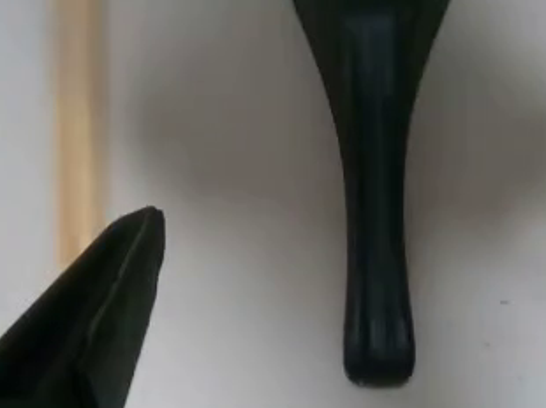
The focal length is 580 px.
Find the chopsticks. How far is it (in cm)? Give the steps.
Position in the image: (76, 102)
Opposite edges: (55, 97), (106, 96)
Apparent size = sqrt((106 - 55)**2 + (97 - 96)**2) = 51 px
Physical size ~ 1.7 cm
Depth = focal length * physical size / apparent size = 580 * 1.7 / 51 = 19.3 cm
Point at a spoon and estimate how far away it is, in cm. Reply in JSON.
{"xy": [374, 155], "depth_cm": 16.9}
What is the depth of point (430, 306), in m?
0.191
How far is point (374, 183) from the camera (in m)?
0.171
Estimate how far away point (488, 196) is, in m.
0.182
